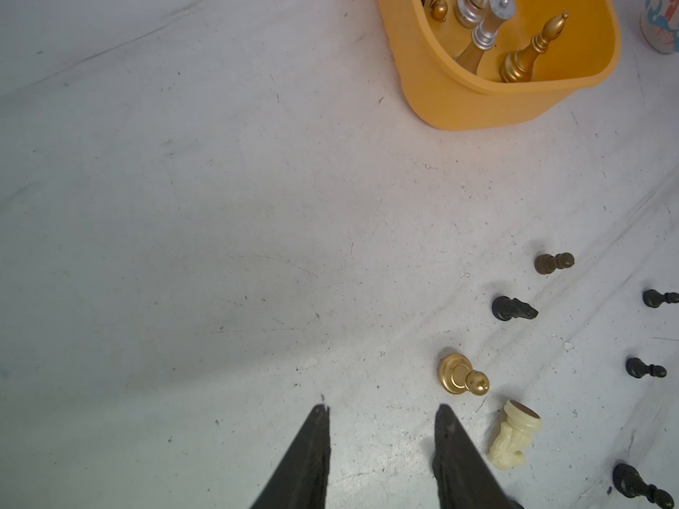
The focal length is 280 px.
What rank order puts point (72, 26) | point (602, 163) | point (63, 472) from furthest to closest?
point (602, 163) → point (72, 26) → point (63, 472)

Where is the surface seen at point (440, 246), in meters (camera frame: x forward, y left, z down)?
(0.209, -0.077, -0.006)

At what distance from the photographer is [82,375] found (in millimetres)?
172

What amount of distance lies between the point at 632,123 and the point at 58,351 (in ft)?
1.587

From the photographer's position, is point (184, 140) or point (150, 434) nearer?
point (150, 434)

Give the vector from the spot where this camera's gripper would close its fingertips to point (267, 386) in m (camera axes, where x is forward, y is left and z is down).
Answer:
(0.087, 0.055, 0.024)

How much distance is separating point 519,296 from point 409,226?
103 millimetres

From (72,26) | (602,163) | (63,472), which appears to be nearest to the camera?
(63,472)

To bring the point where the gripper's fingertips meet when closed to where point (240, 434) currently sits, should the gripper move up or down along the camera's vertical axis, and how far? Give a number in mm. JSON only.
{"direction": "down", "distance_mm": 48}

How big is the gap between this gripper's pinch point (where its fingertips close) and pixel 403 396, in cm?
10.7

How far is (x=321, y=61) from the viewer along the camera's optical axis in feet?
0.718

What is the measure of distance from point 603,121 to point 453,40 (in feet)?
0.555

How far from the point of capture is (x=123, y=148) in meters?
0.192

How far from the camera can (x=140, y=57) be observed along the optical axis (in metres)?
0.202

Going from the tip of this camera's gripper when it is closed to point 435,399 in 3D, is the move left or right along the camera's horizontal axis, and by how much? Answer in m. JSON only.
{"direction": "right", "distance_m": 0.055}

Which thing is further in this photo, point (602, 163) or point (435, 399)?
point (602, 163)

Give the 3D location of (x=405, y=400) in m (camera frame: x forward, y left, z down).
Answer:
(0.189, -0.045, 0.092)

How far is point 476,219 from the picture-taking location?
21.6cm

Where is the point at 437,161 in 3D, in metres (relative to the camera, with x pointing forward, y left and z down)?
(0.219, -0.079, -0.069)

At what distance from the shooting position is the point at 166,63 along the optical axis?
0.204 metres

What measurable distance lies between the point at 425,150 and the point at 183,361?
8.32 inches

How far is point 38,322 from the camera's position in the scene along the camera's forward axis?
17.4cm

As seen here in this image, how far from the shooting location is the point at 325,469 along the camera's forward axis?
89 mm

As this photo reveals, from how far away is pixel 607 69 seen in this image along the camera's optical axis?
17.4cm

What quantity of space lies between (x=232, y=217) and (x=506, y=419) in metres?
0.232

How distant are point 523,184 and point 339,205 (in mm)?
159

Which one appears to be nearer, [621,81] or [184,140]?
[184,140]
